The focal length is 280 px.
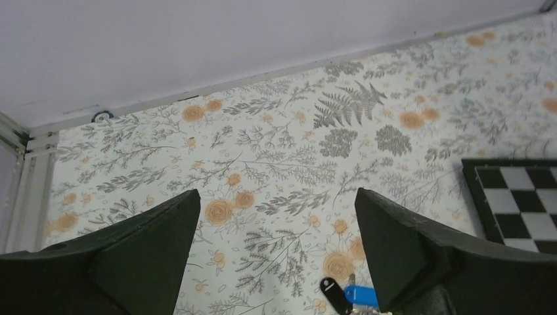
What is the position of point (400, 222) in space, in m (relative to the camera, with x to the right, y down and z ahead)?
(0.041, 0.021, 0.095)

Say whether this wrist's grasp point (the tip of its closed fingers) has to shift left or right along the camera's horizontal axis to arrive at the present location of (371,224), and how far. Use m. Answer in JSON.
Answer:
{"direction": "right", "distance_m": 0.043}

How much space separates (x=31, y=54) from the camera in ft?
1.384

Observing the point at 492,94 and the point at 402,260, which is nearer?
the point at 402,260

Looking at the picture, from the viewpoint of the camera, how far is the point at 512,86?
529mm

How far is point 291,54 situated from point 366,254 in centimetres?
50.8

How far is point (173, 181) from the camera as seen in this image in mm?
439

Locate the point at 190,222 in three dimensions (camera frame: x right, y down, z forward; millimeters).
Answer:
(-44, 30, 138)

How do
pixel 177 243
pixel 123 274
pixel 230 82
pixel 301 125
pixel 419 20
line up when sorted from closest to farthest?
pixel 123 274
pixel 177 243
pixel 301 125
pixel 230 82
pixel 419 20

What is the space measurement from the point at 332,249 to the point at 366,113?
0.828 ft

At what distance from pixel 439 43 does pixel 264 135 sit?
0.442m

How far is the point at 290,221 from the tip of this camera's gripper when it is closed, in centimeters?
25.9

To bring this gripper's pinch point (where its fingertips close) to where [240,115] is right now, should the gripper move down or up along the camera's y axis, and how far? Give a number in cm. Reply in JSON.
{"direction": "up", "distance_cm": 9.9}

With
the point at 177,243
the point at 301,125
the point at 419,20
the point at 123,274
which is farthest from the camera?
the point at 419,20

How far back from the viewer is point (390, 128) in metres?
0.482

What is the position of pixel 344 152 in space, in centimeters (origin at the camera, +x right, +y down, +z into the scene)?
(10.5, -1.3, 45.8)

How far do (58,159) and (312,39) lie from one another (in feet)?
1.656

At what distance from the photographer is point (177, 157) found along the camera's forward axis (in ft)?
1.516

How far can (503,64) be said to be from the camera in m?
0.562

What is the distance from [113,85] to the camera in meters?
0.505

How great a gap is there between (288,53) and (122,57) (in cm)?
29.9

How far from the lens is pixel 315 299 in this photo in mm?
344

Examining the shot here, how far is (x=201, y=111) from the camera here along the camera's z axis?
51.6cm

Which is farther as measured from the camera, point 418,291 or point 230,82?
point 230,82

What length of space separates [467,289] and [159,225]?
0.310 feet

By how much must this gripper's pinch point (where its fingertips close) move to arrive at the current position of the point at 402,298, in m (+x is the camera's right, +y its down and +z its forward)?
(0.043, 0.027, -0.057)

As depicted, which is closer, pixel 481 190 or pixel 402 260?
pixel 402 260
